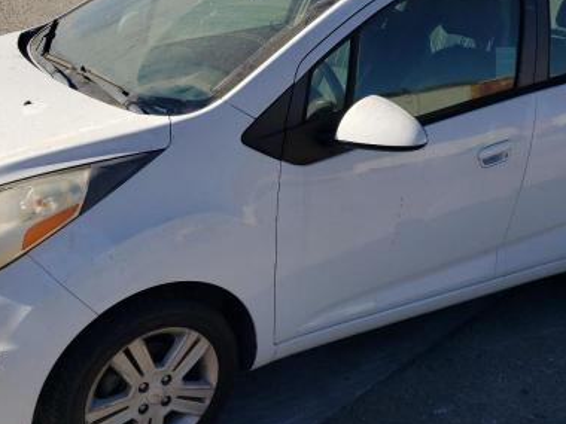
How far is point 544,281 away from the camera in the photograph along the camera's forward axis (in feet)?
14.6

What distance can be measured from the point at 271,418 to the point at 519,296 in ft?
5.73

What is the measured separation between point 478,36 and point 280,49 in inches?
37.9

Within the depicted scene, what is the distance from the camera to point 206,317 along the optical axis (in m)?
2.63

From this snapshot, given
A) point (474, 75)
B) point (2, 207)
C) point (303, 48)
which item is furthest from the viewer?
point (474, 75)

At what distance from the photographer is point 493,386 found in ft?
11.4

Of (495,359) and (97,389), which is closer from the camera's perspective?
(97,389)

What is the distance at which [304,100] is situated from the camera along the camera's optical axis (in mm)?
2723

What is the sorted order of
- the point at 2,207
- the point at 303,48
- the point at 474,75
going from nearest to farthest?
1. the point at 2,207
2. the point at 303,48
3. the point at 474,75

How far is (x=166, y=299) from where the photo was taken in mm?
2528

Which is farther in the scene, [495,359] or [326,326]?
[495,359]

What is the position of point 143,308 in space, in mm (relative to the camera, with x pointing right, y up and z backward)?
(-427, -297, -2473)

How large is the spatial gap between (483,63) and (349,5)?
708 millimetres

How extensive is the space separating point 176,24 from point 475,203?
1.42 meters

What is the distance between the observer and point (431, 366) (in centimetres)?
357

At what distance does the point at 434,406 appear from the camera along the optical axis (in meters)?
3.30

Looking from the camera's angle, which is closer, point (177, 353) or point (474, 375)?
point (177, 353)

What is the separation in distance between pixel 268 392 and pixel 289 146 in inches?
45.1

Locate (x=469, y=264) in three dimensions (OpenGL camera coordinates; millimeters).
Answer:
(783, -218, -3425)

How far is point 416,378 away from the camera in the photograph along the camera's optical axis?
3474 mm

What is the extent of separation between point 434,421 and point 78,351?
4.92 feet

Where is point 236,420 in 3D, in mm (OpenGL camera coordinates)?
(-181, -801, -3116)

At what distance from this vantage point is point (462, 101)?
10.4 ft
